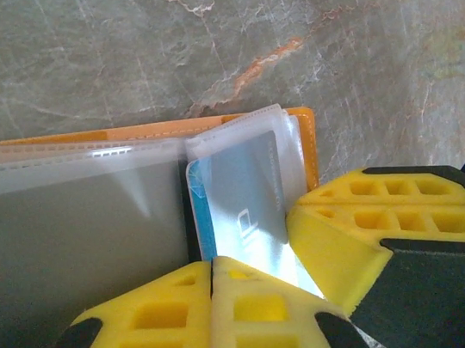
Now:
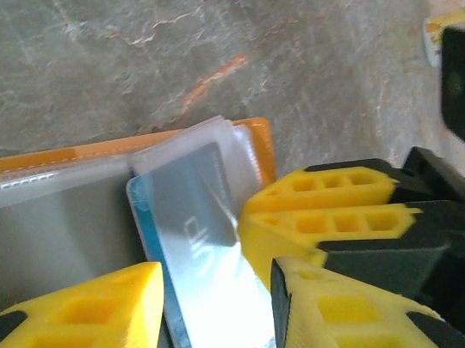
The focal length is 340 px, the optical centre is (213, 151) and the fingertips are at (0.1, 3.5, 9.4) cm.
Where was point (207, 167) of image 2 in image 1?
[263, 158]
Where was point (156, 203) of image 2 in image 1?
[212, 190]
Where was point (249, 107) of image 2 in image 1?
[300, 96]
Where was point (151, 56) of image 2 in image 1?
[208, 27]
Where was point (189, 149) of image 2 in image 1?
[247, 135]
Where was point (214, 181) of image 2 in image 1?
[269, 173]
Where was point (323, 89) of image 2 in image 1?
[372, 85]
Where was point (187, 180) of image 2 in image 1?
[243, 169]
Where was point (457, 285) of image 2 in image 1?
out of view
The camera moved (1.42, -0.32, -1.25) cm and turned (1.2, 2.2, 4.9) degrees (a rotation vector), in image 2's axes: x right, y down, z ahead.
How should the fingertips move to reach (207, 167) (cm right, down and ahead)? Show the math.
Same point in image 1: (263, 158)
Lens distortion: small
With the camera's turn undone = (263, 158) rotated by (-1.2, -2.2, -4.9) degrees = (250, 161)
Parallax in x = 250 − 207 = 43 px
Pixels from centre = 250 − 213 = 37 px
Depth = (focal length × move right − pixels from centre × move ahead) / parallax = (340 × 1.42 − 37 × (-1.25)) / 43 = (482.8 − (-46.25)) / 43 = 529.05 / 43 = 12.3 cm
Right of the camera = (x − centre x) × depth / focal length = (207 − 213) × 12.3 / 340 = -0.2 cm
Down from the camera = (y − centre y) × depth / focal length = (167 − 151) × 12.3 / 340 = 0.6 cm
From the fingertips = (right, down, depth) − fingertips = (-0.2, 0.6, 12.3) − (0.1, 3.5, 9.4) = (-0.3, -2.9, 2.9) cm
If I closed now, would that point be between the fingertips? no
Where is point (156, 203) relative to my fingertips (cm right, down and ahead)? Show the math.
Same point in image 1: (212, 190)
Lens distortion: small
With the camera's turn undone = (212, 190) rotated by (-1.2, -2.2, -4.9) degrees = (203, 198)
Parallax in x = 203 − 156 = 47 px
Pixels from centre = 203 − 213 = -10 px
Depth = (focal length × move right − pixels from centre × move ahead) / parallax = (340 × 1.42 − (-10) × (-1.25)) / 47 = (482.8 − 12.5) / 47 = 470.3 / 47 = 10.0 cm
Right of the camera = (x − centre x) × depth / focal length = (156 − 213) × 10.0 / 340 = -1.7 cm
Down from the camera = (y − centre y) × depth / focal length = (203 − 151) × 10.0 / 340 = 1.5 cm
From the fingertips = (right, down, depth) − fingertips = (-1.7, 1.5, 10.0) − (0.1, 3.5, 9.4) = (-1.8, -2.0, 0.6) cm
If I closed now, would that point be between the fingertips? maybe
